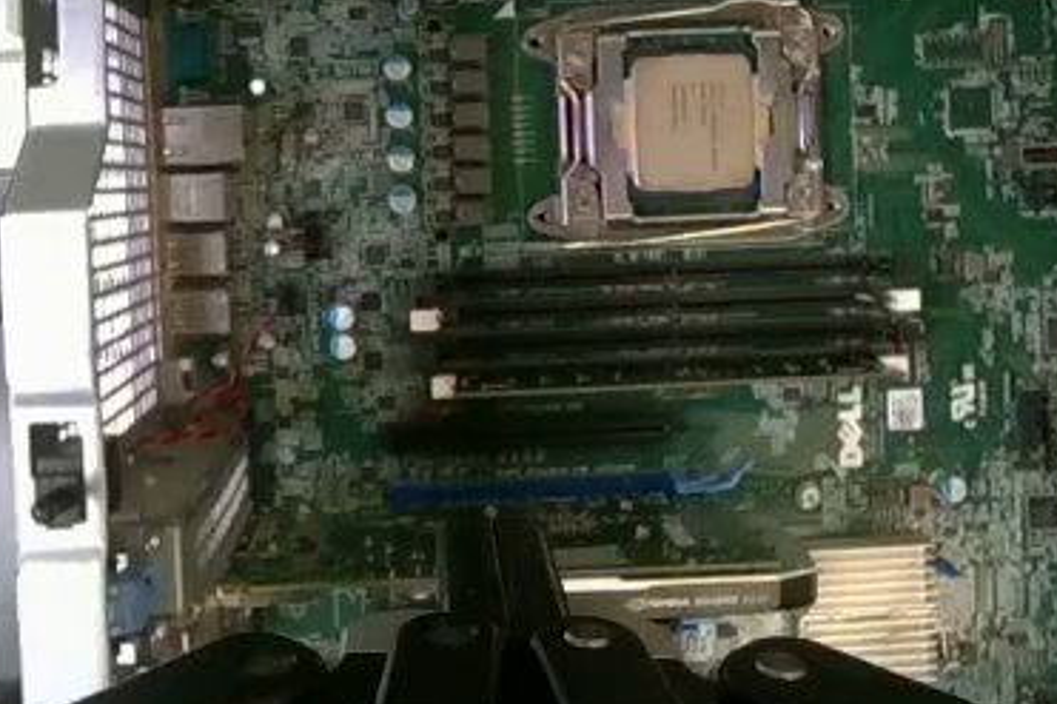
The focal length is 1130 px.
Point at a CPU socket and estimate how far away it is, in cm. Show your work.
Location: (685, 101)
Edge pixels: (561, 122), (820, 118)
Span in the image = √((820 - 561)² + (122 - 118)²) = 259 px
Physical span ≈ 8.2 cm
Depth = focal length · physical span / span in the image = 1130 · 8.2 / 259 = 35.8 cm
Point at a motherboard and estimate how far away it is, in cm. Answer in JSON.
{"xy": [659, 195], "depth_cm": 35.4}
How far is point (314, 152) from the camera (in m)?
0.36
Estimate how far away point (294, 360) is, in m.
0.36
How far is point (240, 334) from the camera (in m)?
0.35
